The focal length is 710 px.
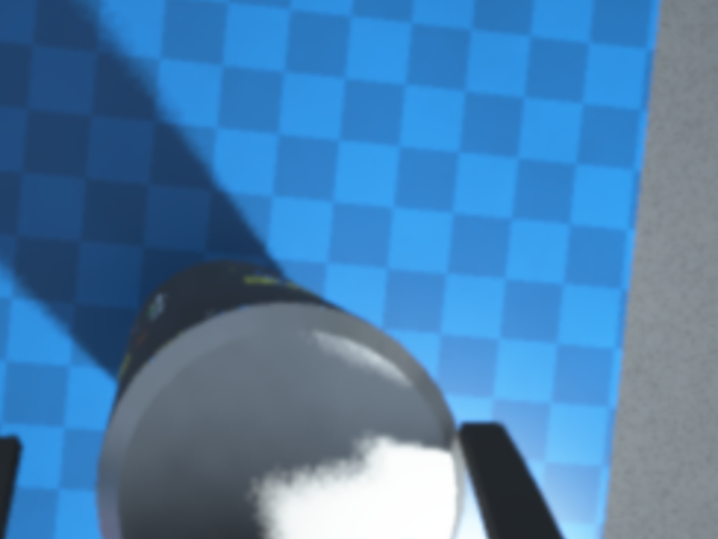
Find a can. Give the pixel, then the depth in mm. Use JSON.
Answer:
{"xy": [275, 472], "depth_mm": 122}

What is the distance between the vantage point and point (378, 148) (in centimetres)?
24.9

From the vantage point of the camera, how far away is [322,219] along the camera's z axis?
0.245 metres

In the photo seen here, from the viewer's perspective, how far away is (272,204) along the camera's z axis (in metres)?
0.240

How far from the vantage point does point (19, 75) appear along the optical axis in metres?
0.213
